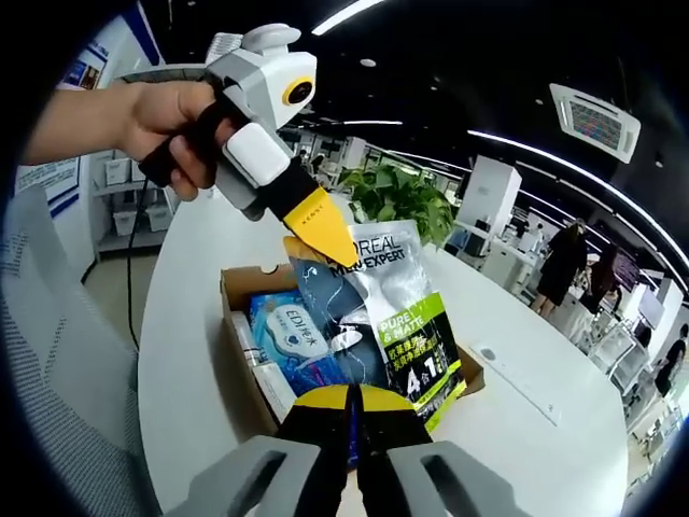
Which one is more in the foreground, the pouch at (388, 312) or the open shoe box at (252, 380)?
pouch

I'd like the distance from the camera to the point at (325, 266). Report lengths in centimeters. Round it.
13

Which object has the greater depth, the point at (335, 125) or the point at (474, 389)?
point at (335, 125)

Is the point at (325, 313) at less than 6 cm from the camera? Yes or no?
No.

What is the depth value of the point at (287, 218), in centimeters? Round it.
11

